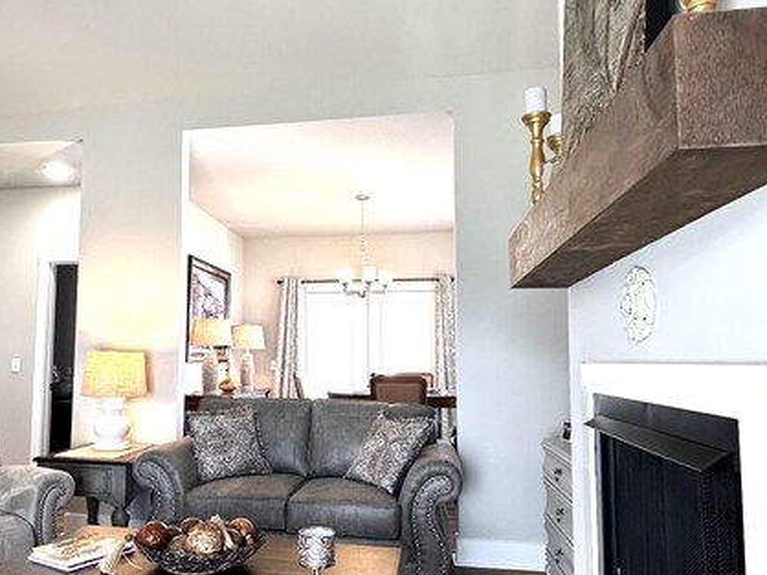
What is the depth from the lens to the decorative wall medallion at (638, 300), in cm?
160.6
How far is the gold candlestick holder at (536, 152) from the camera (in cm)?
222.3
